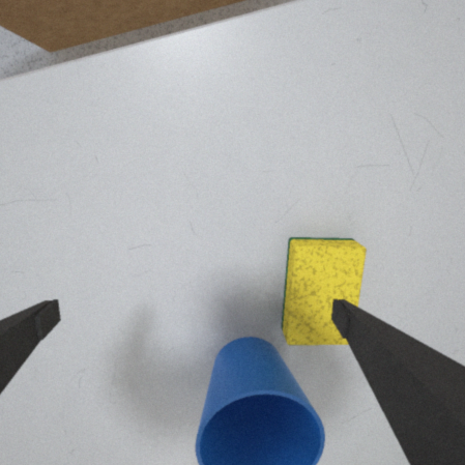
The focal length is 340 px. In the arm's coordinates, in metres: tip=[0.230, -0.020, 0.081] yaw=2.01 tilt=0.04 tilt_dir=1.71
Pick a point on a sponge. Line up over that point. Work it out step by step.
Sponge: at (317, 286)
Spot straight below the gripper: (203, 222)
Gap right in the image ≈ 0.088 m
Gap up in the image ≈ -0.045 m
Image right, in the arm's axes = (cos(yaw), sin(yaw)) = (cos(2.01), sin(2.01)) = (-0.425, 0.905)
Image up, in the arm's axes = (-sin(yaw), cos(yaw)) = (-0.905, -0.425)
Move = gap right × image right + gap up × image up = 0.088 × (-0.425, 0.905) + (-0.045) × (-0.905, -0.425) = (0.003, 0.099) m
Target = tip + move = (0.230, -0.020) + (0.003, 0.099) = (0.233, 0.079) m
Distance to move = √(0.003² + 0.099²) = 0.099 m
Lined up to begin with (within 0.02 m)? 0.099 ≥ 0.02, so no
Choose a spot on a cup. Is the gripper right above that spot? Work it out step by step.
Cup: at (257, 422)
Spot straight below the gripper: (203, 222)
Gap right in the image ≈ 0.044 m
Gap up in the image ≈ -0.169 m
Image right, in the arm's axes = (cos(yaw), sin(yaw)) = (cos(2.01), sin(2.01)) = (-0.425, 0.905)
Image up, in the arm's axes = (-sin(yaw), cos(yaw)) = (-0.905, -0.425)
Move = gap right × image right + gap up × image up = 0.044 × (-0.425, 0.905) + (-0.169) × (-0.905, -0.425) = (0.134, 0.112) m
Target = tip + move = (0.230, -0.020) + (0.134, 0.112) = (0.364, 0.092) m
Distance to move = √(0.134² + 0.112²) = 0.175 m
Lined up (within 0.02 m)? 0.175 ≥ 0.02, so no
